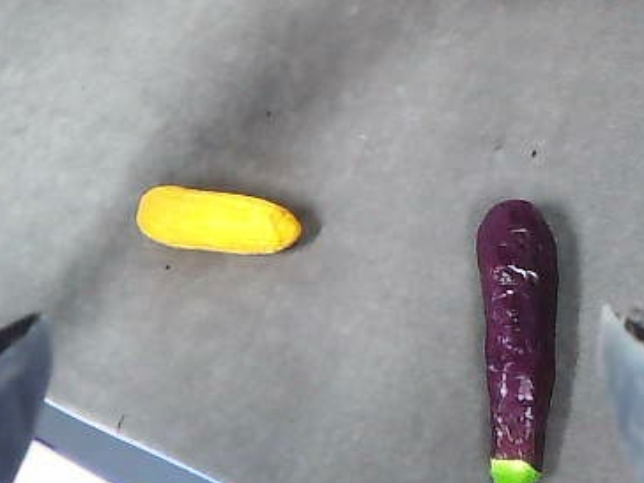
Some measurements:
Comparing how far point x=154, y=117 and point x=335, y=409 are from the camera, the nearer is point x=335, y=409.
The estimated distance from point x=246, y=176 to point x=335, y=409 is 195 millimetres.
Measured from the camera, the farther of point x=99, y=55 and point x=464, y=351 is point x=99, y=55.
Measured from the camera, point x=305, y=177 is 572 millimetres away.
In camera coordinates, point x=53, y=329 has a depth of 626 millimetres.
